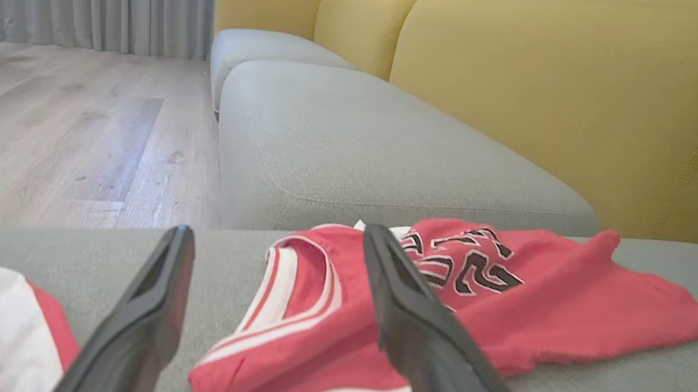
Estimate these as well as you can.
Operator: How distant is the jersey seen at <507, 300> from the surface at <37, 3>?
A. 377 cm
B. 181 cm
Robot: A. 377 cm
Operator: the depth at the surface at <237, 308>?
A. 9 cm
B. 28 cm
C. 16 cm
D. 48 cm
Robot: B. 28 cm
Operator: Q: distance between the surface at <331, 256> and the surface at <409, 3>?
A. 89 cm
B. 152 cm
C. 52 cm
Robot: B. 152 cm
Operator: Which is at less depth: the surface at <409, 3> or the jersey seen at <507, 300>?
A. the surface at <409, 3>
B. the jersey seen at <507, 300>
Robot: B. the jersey seen at <507, 300>
